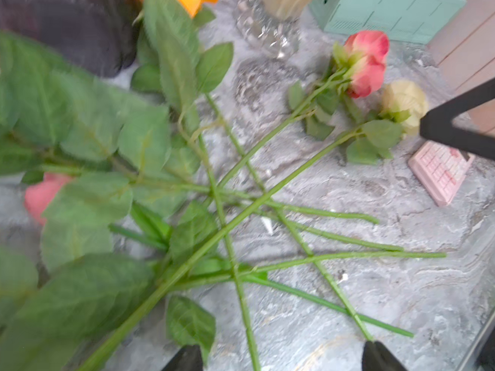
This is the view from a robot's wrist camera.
Prompt: Which direction, left or right, would the cream rose at x=404, y=96 travel in this view if relocated to the gripper's other side?
a. left b. right
Response: a

Prompt: In standard image coordinates, is the x value of the cream rose at x=404, y=96 less than half the image width?
a. no b. yes
Response: a

